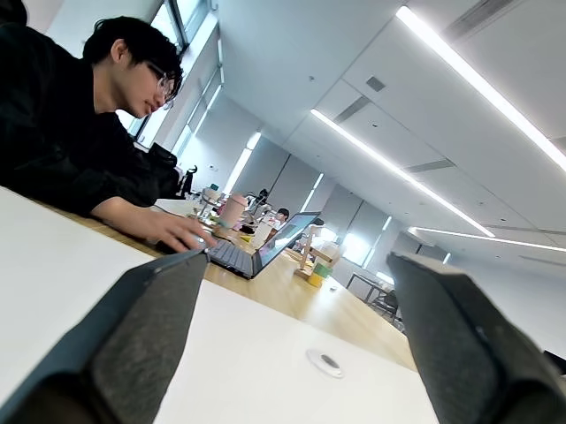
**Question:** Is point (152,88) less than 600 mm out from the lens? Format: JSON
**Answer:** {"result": false}

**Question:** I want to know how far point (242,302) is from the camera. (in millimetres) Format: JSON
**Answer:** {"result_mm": 425}

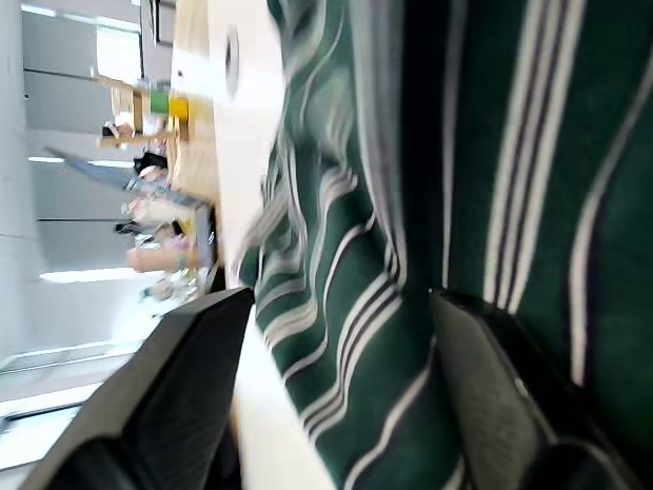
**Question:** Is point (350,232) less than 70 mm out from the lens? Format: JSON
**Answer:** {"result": false}

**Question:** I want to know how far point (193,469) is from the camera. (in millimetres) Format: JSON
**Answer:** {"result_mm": 66}

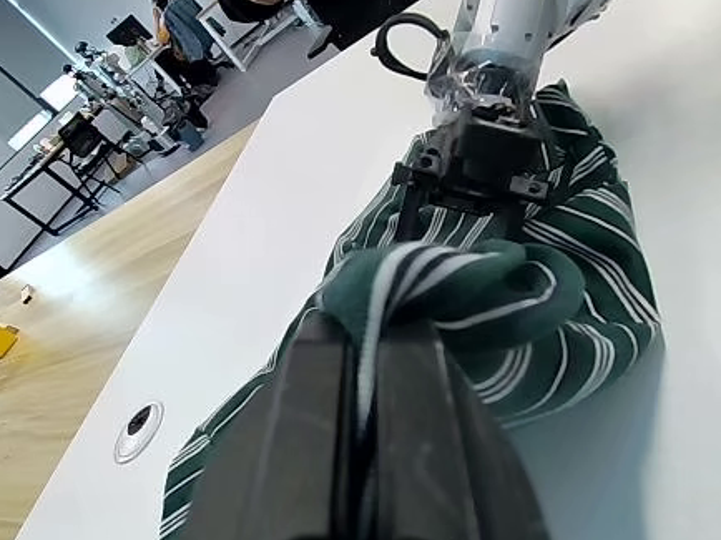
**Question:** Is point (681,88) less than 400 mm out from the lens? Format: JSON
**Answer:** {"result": true}

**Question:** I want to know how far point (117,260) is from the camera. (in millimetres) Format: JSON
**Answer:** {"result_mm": 816}

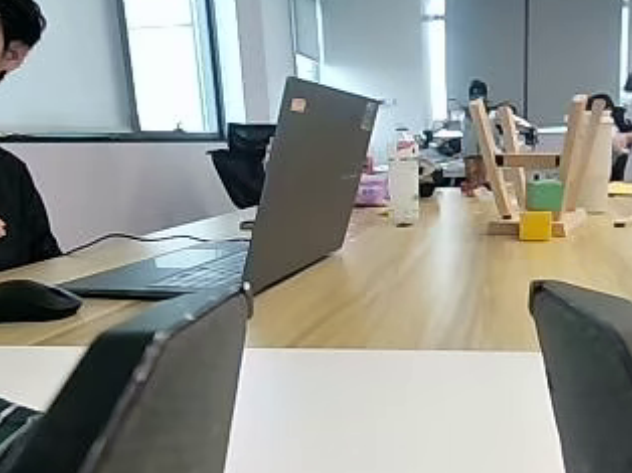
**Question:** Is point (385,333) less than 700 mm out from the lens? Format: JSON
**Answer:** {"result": true}

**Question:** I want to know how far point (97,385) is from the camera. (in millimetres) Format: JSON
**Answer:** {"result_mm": 67}

